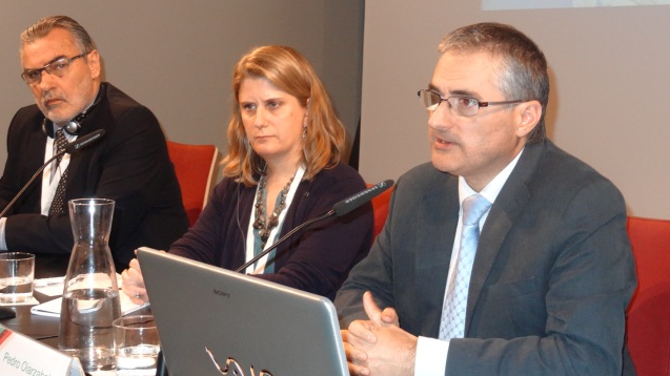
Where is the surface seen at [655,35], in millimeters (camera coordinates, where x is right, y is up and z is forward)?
(1269, 605, 3523)

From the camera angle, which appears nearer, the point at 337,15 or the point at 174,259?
the point at 174,259

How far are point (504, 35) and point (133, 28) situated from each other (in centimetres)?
351

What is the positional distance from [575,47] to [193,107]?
233cm

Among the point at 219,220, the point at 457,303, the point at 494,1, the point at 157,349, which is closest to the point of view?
the point at 157,349

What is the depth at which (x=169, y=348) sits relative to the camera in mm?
1244

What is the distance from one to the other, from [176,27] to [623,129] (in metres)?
2.60

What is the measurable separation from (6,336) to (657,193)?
9.11 ft

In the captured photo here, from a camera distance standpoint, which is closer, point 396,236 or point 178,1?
point 396,236

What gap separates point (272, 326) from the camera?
1027 mm

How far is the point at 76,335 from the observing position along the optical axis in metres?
1.56

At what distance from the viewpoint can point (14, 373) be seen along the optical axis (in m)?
1.42

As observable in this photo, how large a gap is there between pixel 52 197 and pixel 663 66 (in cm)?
237

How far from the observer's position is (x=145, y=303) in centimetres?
190

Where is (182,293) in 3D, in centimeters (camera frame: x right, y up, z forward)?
(-20, -14, 117)

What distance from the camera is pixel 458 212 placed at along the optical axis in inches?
72.6

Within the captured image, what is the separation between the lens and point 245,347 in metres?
1.09

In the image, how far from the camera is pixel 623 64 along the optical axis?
11.9 feet

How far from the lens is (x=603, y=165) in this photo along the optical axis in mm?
3735

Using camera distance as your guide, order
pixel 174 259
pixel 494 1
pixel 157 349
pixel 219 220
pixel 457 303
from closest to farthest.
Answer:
1. pixel 174 259
2. pixel 157 349
3. pixel 457 303
4. pixel 219 220
5. pixel 494 1

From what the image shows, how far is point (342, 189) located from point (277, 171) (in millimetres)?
231

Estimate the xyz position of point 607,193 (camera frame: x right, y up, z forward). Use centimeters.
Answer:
(51, -1, 165)

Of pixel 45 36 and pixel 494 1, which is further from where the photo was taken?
pixel 494 1
